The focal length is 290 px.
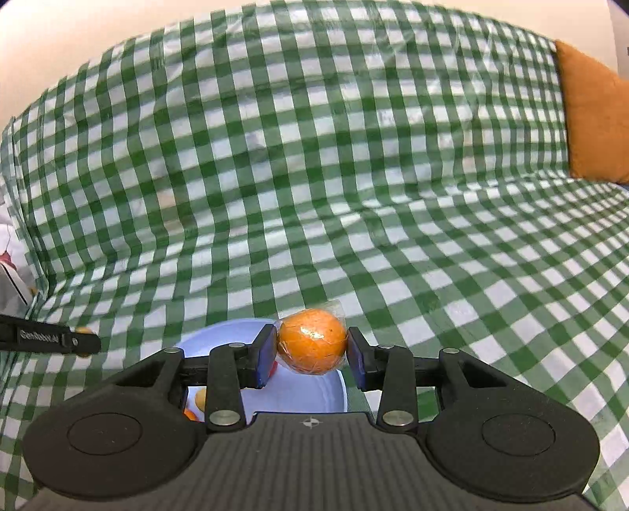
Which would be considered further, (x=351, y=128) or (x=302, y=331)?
(x=351, y=128)

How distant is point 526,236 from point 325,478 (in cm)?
51.2

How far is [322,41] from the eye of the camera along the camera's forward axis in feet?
1.393

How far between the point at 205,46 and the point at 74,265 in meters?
0.506

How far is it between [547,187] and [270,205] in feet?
2.057

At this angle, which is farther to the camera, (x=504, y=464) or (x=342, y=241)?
(x=342, y=241)

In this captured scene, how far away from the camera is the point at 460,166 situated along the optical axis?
0.539 m

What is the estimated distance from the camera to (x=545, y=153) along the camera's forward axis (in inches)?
22.03

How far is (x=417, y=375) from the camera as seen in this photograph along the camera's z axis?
8.7 cm

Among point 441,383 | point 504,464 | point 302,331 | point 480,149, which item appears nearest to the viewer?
point 504,464

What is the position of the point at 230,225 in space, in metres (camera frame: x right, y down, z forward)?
(-0.150, -0.069, 0.523)

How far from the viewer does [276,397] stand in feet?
0.820

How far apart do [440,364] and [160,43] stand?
2.006ft

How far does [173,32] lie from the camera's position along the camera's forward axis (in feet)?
1.215

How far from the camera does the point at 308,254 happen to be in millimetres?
422

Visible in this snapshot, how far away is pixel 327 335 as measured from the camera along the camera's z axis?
0.132 meters

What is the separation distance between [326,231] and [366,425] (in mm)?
411

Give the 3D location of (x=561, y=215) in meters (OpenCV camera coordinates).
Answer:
(0.507, -0.096, 0.431)

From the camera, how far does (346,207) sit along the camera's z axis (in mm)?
520

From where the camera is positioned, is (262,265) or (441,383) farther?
(262,265)

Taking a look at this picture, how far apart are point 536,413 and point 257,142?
20.39 inches

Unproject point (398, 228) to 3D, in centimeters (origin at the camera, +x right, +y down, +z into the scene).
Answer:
(13.6, -5.5, 44.8)

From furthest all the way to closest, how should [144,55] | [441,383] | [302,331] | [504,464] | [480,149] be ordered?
[480,149]
[144,55]
[302,331]
[441,383]
[504,464]
